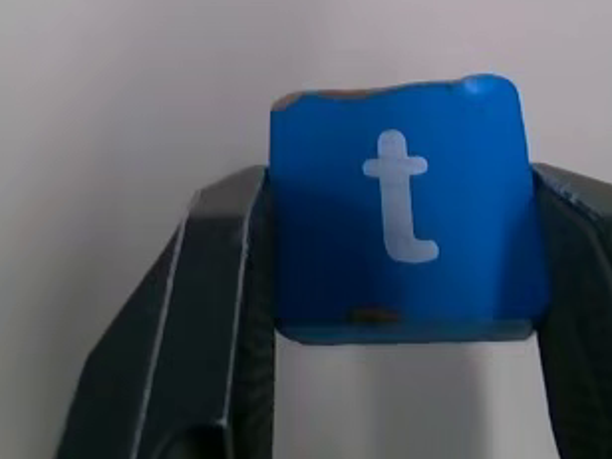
Prompt: what is distance of the surface at (565, 187) to the camera
Answer in millimeters.
Response: about 88 mm

Prompt: Does the surface at (110, 340) appear closer to the camera than the surface at (344, 209) in this picture? Write 1 for yes and 0 for no.
Response: 1

Prompt: How long would a straight line from the surface at (110, 340) to the surface at (438, 138) be (millimeters)?
Response: about 48 mm

Prompt: What's the straight distance from the surface at (565, 187) over to the surface at (344, 209) (millimeters)?
Response: about 25 mm

Prompt: How much distance separates the camera from the surface at (336, 110) (millimeters)?
Response: about 100 mm

